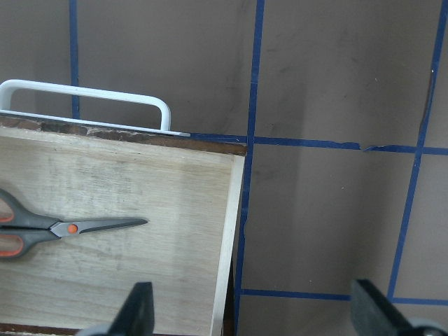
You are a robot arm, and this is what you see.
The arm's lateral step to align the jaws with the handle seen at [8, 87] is 21 centimeters left.
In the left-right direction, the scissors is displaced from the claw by 22 centimeters left.
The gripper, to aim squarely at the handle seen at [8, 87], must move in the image up.
